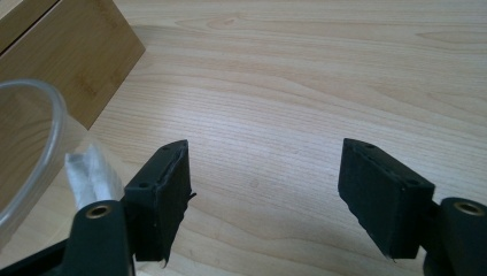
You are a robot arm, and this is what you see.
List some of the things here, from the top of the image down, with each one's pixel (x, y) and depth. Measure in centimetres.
wooden box: [86, 48], 19.3 cm
white tissue: [91, 178], 10.7 cm

